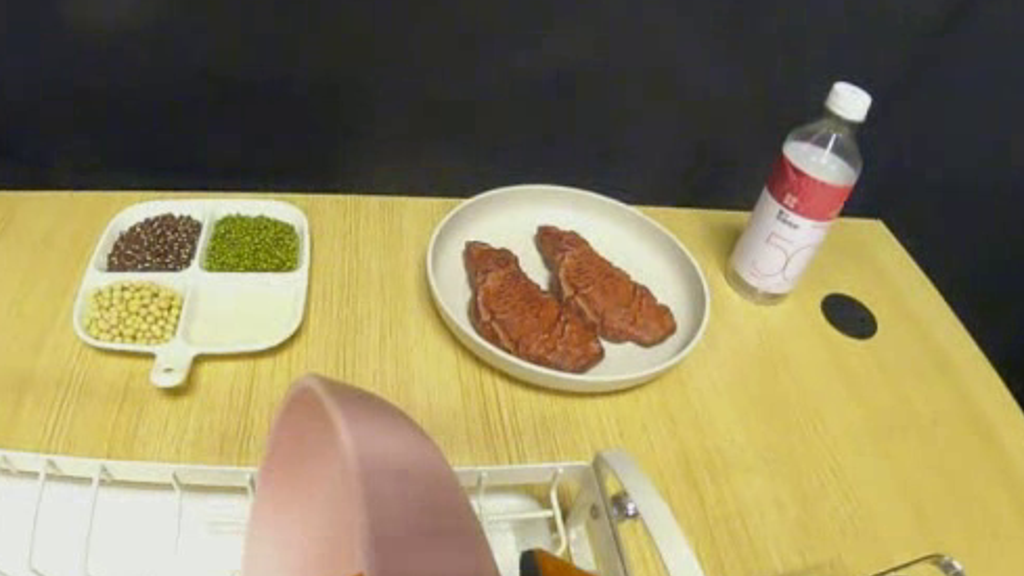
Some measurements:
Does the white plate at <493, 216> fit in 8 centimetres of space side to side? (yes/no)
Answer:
No.
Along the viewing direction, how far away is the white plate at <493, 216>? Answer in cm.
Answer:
51.8 centimetres.
